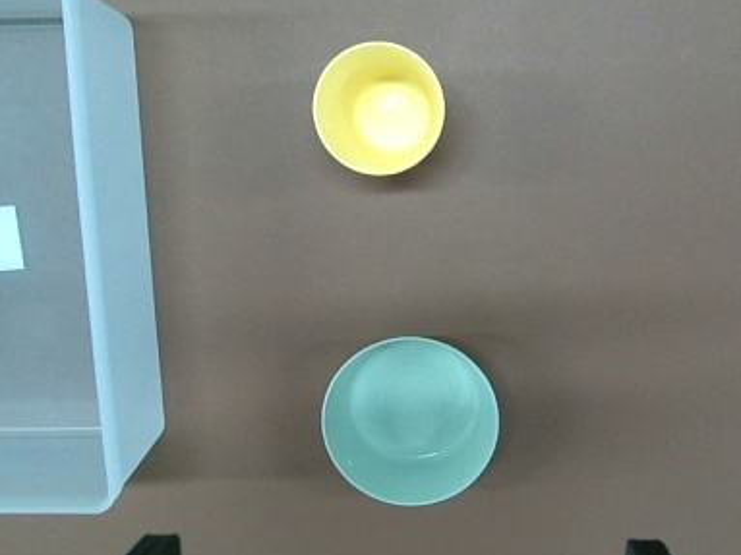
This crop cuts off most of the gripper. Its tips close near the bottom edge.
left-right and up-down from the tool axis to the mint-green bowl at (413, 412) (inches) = left by 0.8; down by 3.1
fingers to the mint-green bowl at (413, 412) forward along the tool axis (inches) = 15.1
